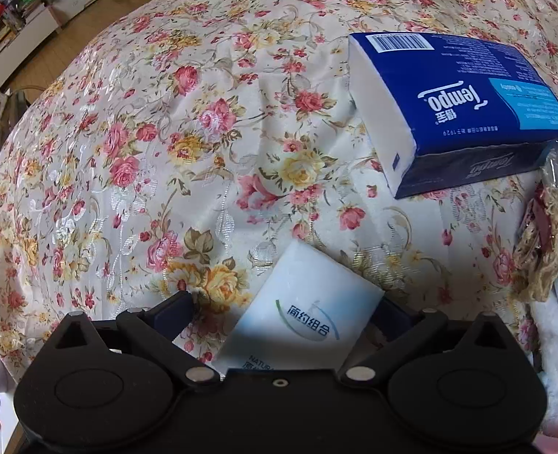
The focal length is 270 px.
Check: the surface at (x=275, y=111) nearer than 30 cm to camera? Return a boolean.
True
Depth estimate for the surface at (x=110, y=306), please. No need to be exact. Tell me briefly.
About 15 cm.
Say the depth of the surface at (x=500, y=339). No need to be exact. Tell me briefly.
Maybe 6 cm.
